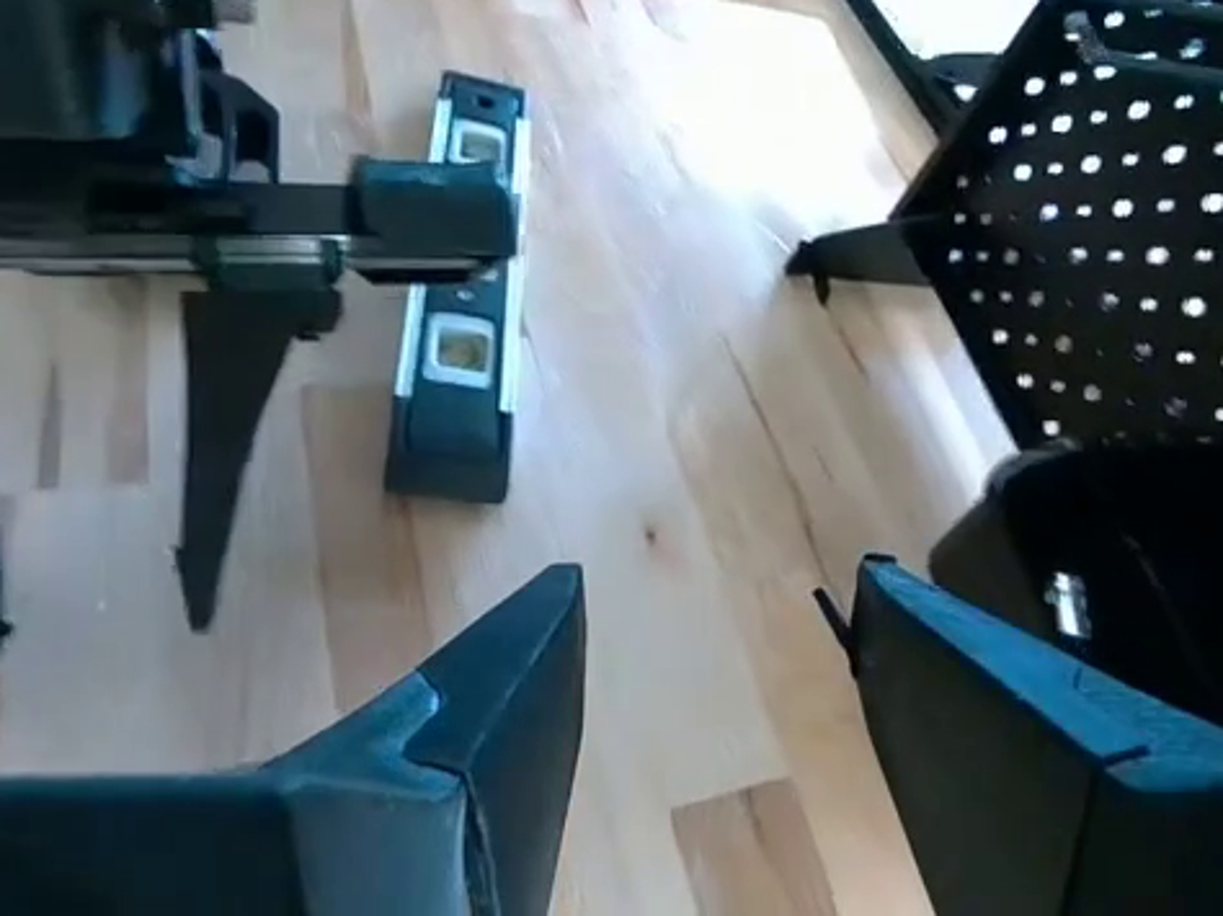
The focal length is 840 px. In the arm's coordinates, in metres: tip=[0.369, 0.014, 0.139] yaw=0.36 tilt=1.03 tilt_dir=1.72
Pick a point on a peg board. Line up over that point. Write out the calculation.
Peg board: at (1193, 285)
Spot straight below the gripper: (506, 836)
Gap right in the picture ~ 0.209 m
Gap up in the picture ~ 0.173 m
Picture right, in the arm's axes = (cos(yaw), sin(yaw)) = (cos(0.36), sin(0.36)) = (0.936, 0.352)
Picture up, in the arm's axes = (-sin(yaw), cos(yaw)) = (-0.352, 0.936)
Move = gap right * picture right + gap up * picture up = 0.209 * (0.936, 0.352) + 0.173 * (-0.352, 0.936) = (0.135, 0.235) m
New position = tip + move = (0.369, 0.014) + (0.135, 0.235) = (0.504, 0.249) m
Length of the move = sqrt(0.135**2 + 0.235**2) = 0.271 m
Lined up before the move (within 0.02 m)? 0.271 >= 0.02, so no
